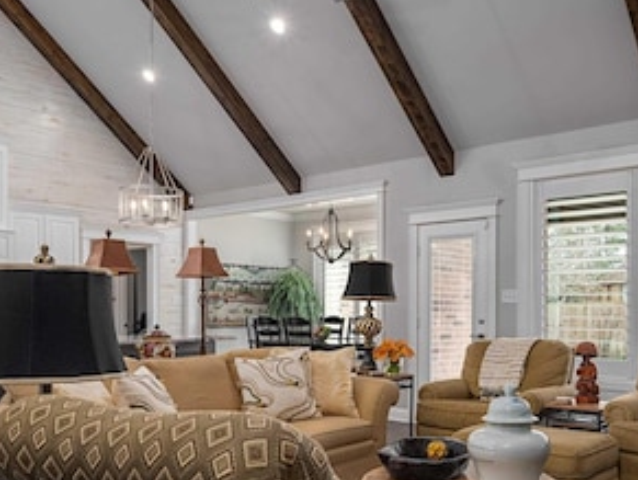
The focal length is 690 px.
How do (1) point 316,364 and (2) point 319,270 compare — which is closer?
(1) point 316,364

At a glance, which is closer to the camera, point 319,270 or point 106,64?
point 106,64

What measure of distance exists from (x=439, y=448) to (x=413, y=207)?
14.9 feet

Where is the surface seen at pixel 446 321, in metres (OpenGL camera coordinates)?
(1.28, -0.83, -6.74)

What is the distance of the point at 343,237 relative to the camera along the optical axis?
39.0ft

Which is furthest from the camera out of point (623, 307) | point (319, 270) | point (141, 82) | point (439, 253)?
point (319, 270)

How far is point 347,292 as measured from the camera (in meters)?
5.33

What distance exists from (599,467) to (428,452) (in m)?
1.18

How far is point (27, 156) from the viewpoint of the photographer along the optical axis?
820cm

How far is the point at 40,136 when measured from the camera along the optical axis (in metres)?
8.36

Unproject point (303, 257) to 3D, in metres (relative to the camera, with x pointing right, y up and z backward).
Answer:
(-0.26, -0.36, -12.50)

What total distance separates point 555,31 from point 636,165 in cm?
125

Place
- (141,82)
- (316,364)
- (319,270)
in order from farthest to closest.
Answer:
1. (319,270)
2. (141,82)
3. (316,364)

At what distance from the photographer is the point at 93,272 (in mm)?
1831

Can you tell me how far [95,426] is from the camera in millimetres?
1150

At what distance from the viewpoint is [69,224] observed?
827 centimetres

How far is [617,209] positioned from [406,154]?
2261 millimetres

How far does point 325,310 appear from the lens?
484 inches

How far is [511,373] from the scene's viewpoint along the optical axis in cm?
476

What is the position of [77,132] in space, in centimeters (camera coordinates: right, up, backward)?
(-288, 124, -870)

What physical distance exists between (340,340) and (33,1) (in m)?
5.33

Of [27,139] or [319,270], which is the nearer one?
[27,139]

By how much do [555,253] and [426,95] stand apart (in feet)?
6.00
